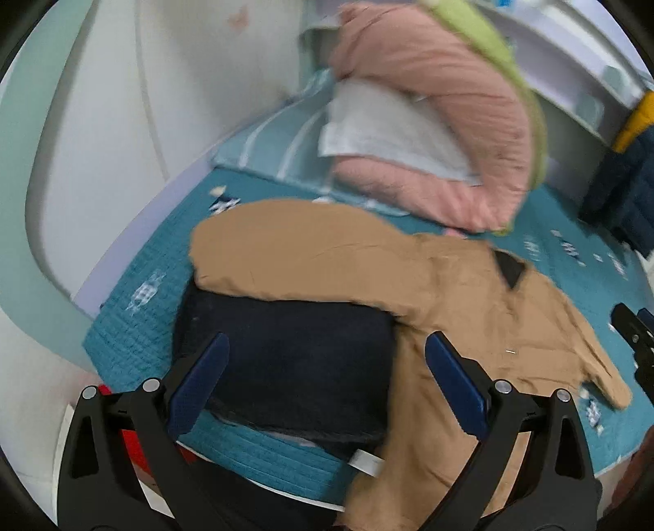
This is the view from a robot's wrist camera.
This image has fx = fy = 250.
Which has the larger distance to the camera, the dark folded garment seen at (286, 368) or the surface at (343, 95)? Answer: Looking at the dark folded garment seen at (286, 368) and the surface at (343, 95), the one further back is the surface at (343, 95).
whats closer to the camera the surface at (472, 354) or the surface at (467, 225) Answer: Between the surface at (472, 354) and the surface at (467, 225), the one that comes first in depth is the surface at (472, 354).
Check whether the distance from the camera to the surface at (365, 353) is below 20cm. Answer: No
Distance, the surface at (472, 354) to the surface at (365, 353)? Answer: A straight line from the surface at (472, 354) to the surface at (365, 353) would be 18.7cm long.
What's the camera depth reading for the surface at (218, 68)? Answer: The z-distance from the camera to the surface at (218, 68) is 42.4cm.
